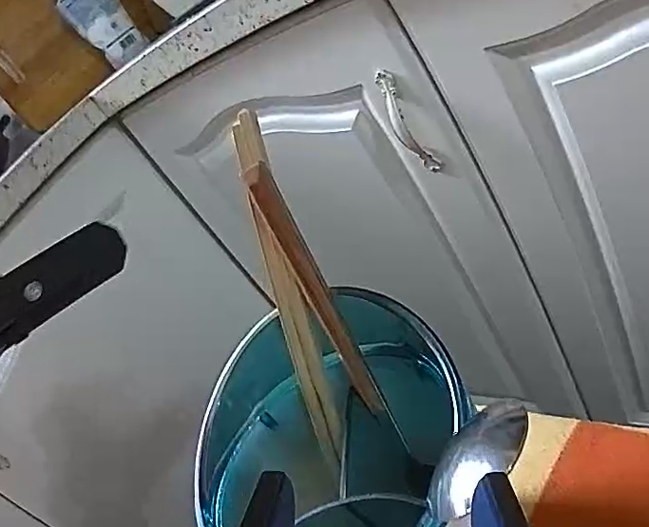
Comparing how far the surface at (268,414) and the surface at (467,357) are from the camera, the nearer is the surface at (268,414).
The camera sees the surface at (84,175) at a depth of 70.1 cm.
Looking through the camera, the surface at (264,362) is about 25.3 cm away.
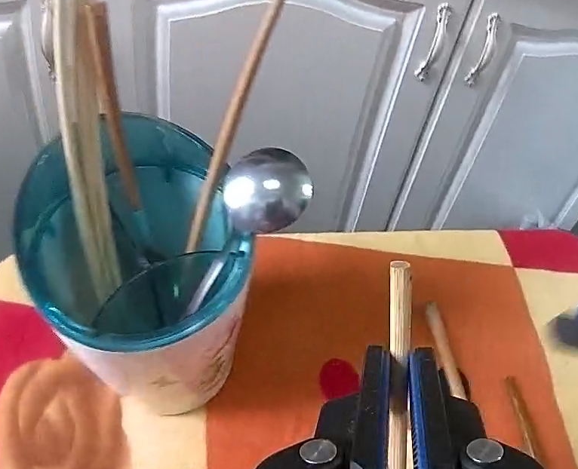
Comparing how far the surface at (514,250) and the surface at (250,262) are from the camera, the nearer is the surface at (250,262).
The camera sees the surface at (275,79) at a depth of 53.0 cm.
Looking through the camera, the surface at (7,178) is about 56.6 cm away.
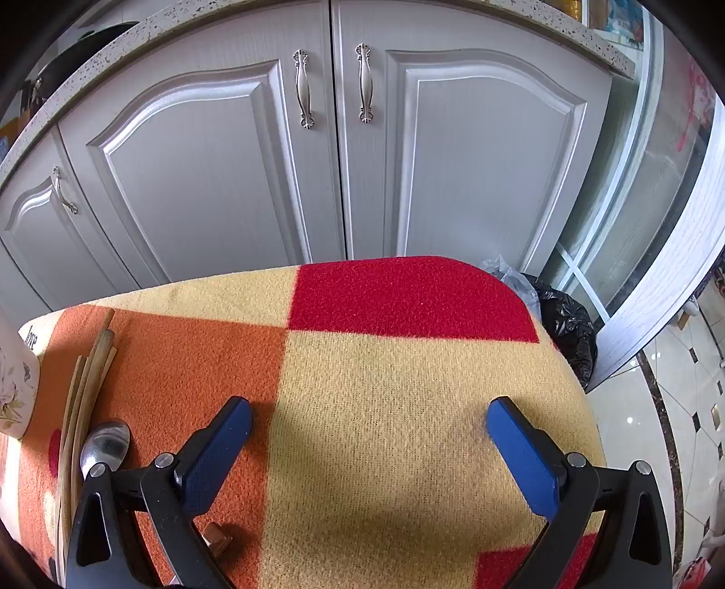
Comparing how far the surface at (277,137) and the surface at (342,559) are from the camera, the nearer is the surface at (342,559).
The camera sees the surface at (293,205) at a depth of 37.6 cm.
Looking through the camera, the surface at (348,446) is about 10.1 cm away.
